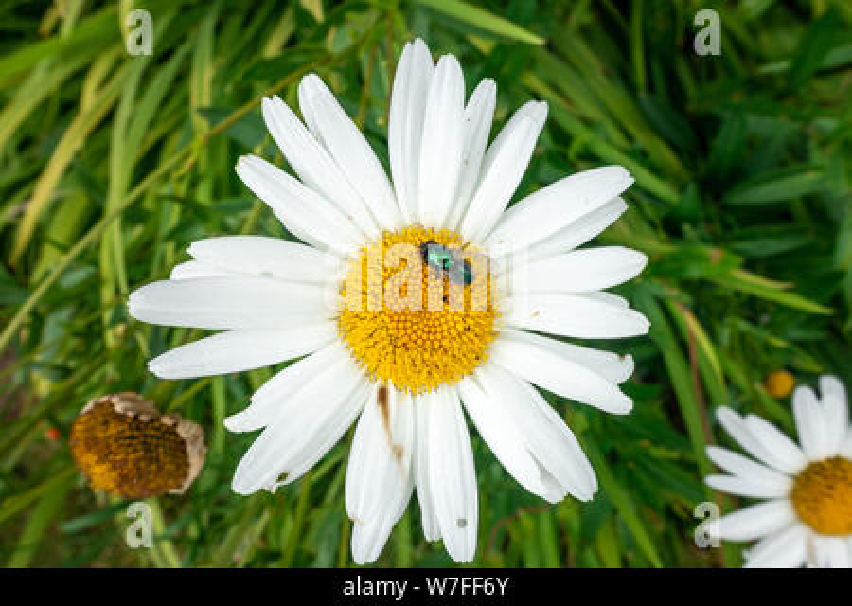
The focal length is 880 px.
The white daisy flower seen at <383, 302> and the white petal seen at <228, 303> are 0.022m apart.
The distance between the camera and the dried seed head comes out to 0.142m.
The dried seed head seen at <137, 447> lies at a distance from the point at <404, 139> of about 0.066m.
